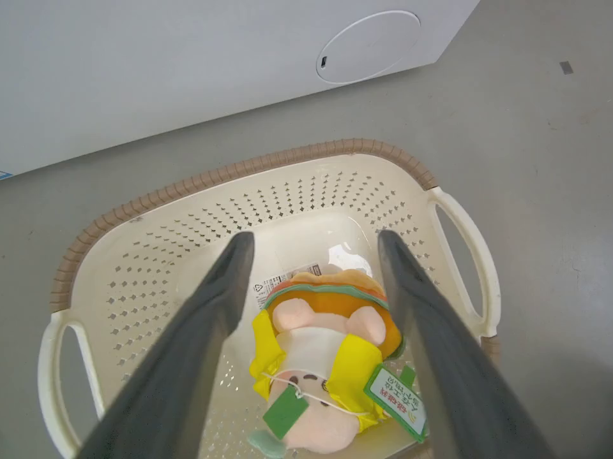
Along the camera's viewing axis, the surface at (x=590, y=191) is 0.406 m out.
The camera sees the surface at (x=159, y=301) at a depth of 0.331 m.
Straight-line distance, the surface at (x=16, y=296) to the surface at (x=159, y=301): 0.207 m.
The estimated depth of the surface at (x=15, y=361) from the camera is 0.375 m.
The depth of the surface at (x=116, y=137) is 0.379 m.
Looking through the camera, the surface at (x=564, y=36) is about 0.438 m away.
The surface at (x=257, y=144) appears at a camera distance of 0.403 m.
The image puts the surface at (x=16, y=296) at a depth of 0.386 m.
